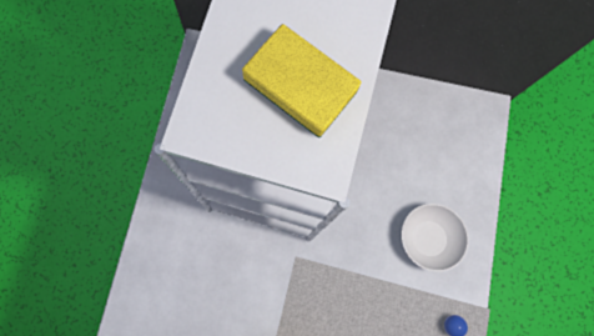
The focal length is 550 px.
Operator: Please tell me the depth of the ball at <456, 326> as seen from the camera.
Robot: ~1076 mm
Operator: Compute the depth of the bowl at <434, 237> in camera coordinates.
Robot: ~1145 mm
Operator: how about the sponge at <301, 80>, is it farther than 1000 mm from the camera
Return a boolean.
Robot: false
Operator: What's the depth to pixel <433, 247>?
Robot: ~1141 mm
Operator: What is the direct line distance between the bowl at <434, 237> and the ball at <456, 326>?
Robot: ~171 mm
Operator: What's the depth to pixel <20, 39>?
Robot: ~2092 mm
